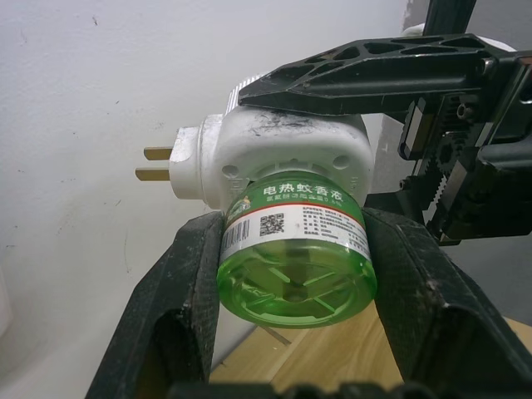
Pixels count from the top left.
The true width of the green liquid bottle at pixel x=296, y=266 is 3.5 centimeters.
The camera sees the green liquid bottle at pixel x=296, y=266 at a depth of 7.5 centimeters.
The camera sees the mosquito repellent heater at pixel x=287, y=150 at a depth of 9.1 centimeters.
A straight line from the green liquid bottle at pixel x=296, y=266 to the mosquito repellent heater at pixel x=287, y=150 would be 3.3 centimeters long.
